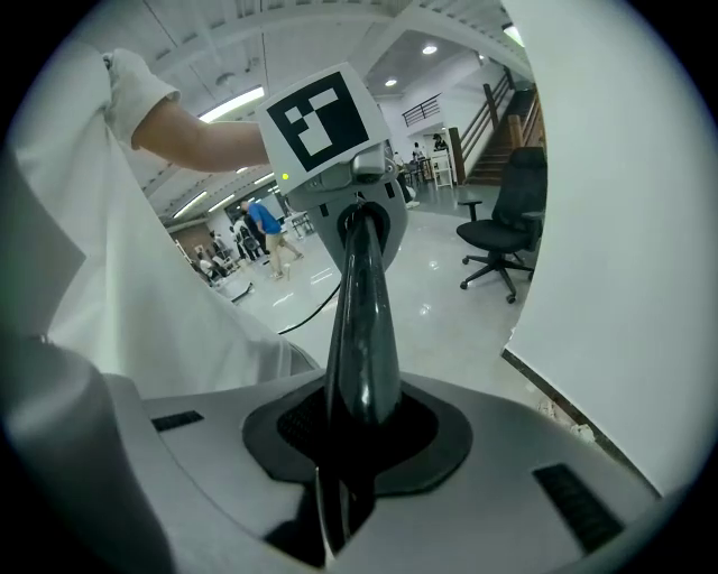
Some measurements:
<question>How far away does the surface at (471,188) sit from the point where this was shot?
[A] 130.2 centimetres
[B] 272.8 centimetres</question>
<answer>B</answer>
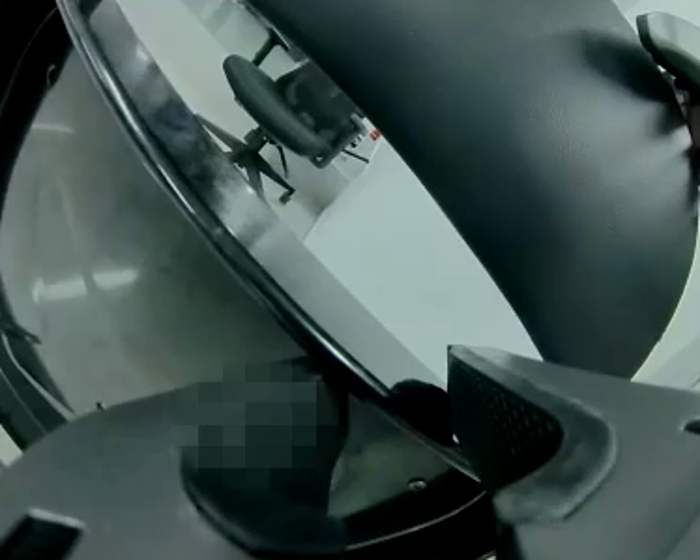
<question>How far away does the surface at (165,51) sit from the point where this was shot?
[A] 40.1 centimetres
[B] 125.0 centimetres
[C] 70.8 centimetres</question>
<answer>B</answer>
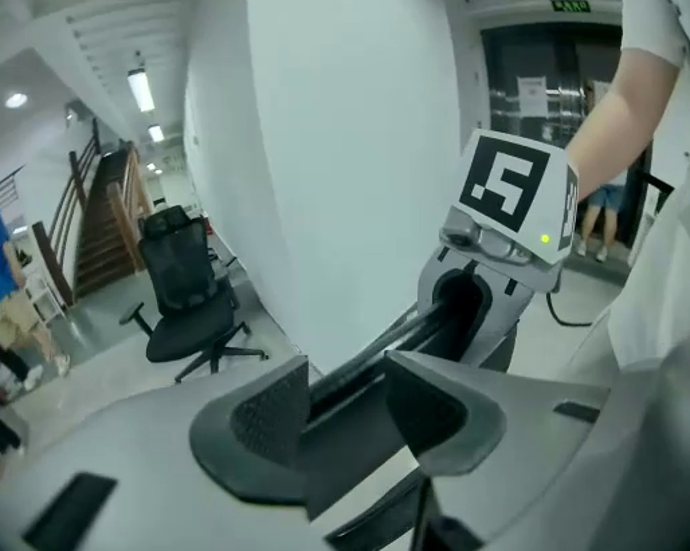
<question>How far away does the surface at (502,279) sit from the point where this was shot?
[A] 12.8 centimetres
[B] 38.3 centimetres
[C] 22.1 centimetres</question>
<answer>A</answer>
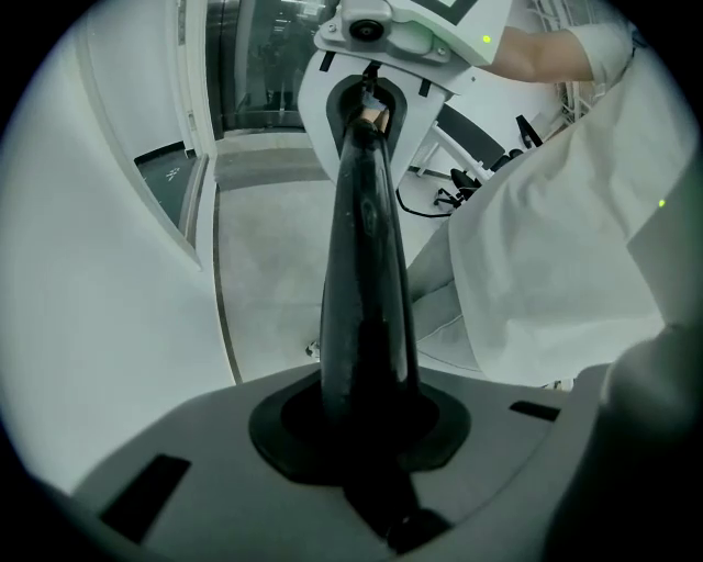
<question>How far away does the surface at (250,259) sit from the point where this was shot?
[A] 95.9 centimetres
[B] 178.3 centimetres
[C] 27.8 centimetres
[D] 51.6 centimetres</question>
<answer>A</answer>
